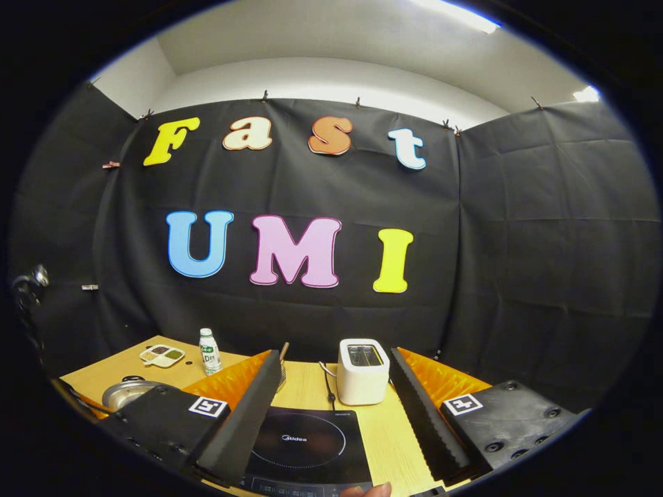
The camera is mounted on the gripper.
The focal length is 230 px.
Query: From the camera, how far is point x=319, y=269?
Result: 96 centimetres or so.
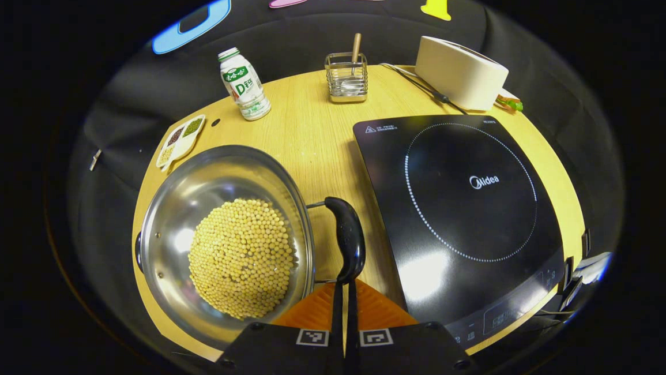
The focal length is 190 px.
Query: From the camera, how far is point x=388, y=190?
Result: 17 centimetres or so.
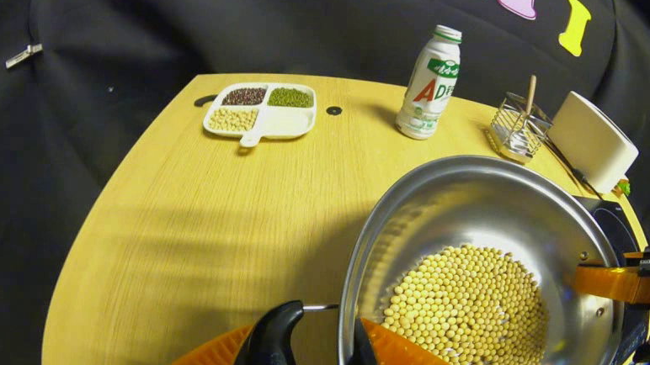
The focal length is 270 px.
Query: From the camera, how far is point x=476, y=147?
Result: 41 centimetres or so.
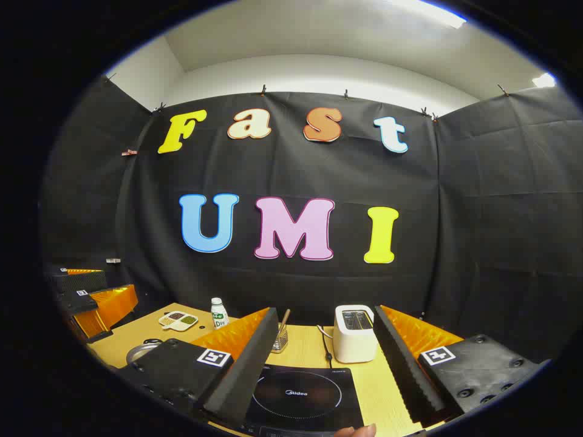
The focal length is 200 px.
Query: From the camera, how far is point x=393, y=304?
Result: 87 centimetres or so.
